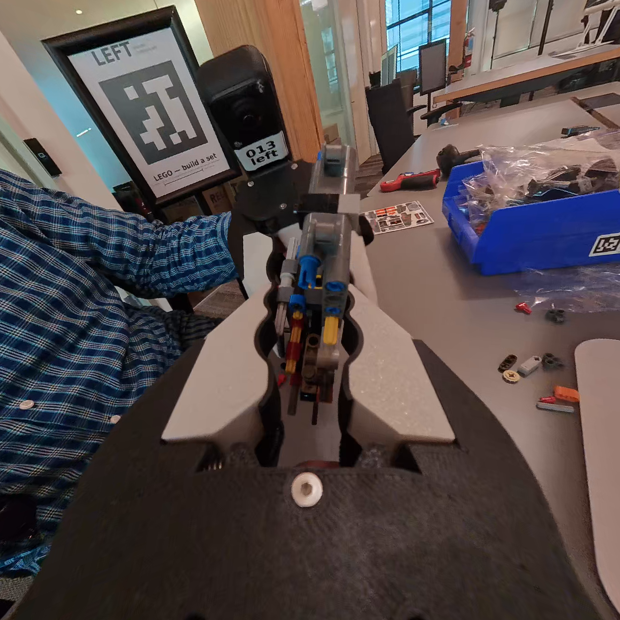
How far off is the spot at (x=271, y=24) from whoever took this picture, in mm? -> About 554 millimeters.
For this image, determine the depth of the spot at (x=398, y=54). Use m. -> About 4.754 meters.
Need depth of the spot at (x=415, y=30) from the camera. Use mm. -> About 4519 millimeters.
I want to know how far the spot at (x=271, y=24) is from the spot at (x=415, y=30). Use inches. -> About 240.9 inches.
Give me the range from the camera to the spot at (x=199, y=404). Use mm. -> About 69 millimeters.
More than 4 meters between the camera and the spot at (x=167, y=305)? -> No.
